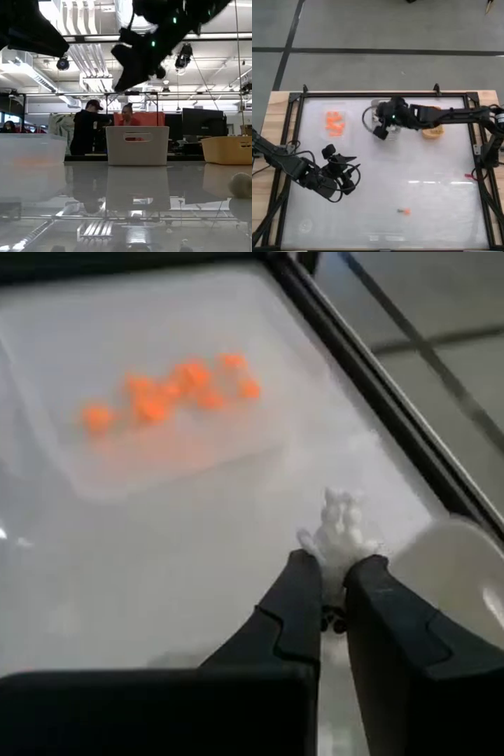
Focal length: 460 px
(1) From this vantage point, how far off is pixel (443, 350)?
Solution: 184.5 centimetres
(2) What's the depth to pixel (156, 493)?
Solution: 31.6 centimetres
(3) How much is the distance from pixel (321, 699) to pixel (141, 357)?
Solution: 29.1 centimetres
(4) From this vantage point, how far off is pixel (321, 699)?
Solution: 25.1 centimetres
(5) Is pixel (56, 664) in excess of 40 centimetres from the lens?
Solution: Nope
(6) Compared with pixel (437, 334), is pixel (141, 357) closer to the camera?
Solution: Yep
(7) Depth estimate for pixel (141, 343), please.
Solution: 38.9 centimetres
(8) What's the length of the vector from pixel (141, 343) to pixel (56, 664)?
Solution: 25.8 centimetres
